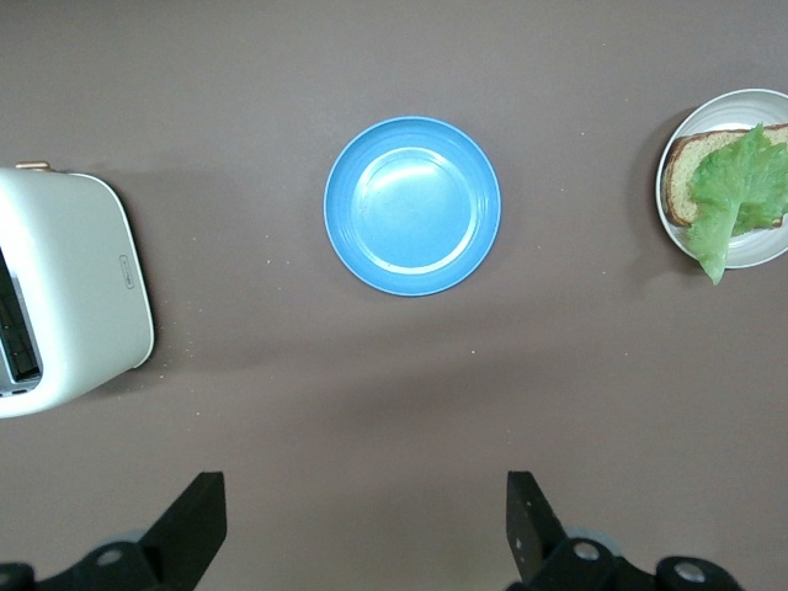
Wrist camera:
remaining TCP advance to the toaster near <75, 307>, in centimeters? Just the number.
27
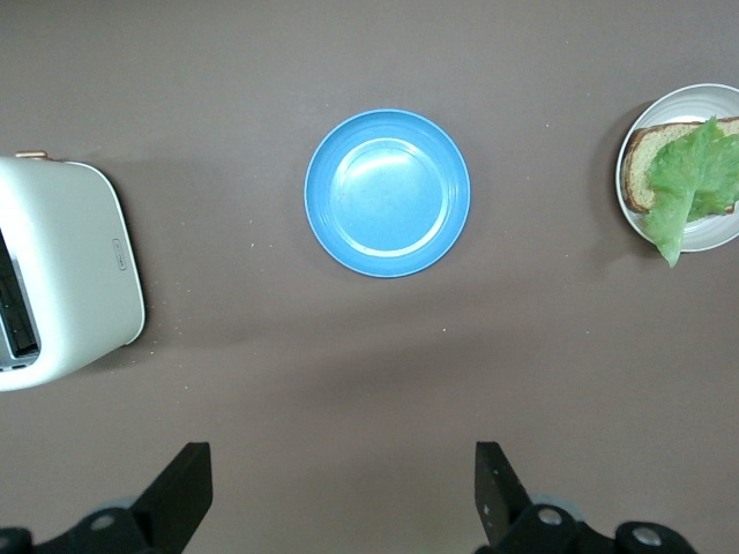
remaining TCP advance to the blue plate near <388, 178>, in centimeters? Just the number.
40
